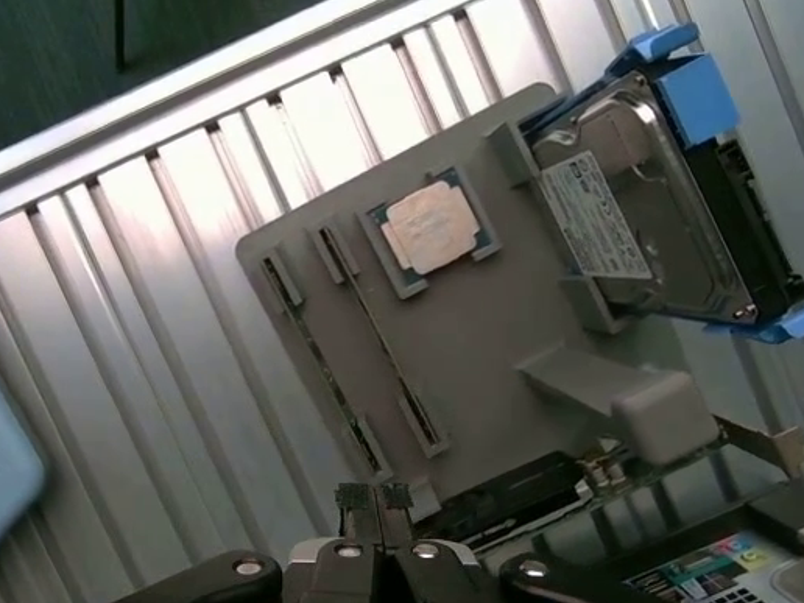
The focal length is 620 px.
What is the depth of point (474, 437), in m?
0.362
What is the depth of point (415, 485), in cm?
36.2
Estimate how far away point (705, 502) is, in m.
0.372
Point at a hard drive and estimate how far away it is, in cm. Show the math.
Location: (659, 218)
Opposite edges: (601, 91), (709, 321)
Apparent size = sqrt((709 - 601)^2 + (321 - 91)^2) = 254 px
Actual size ≈ 10.0 cm
Distance = focal length * actual size / apparent size = 620 * 10.0 / 254 = 24.4 cm
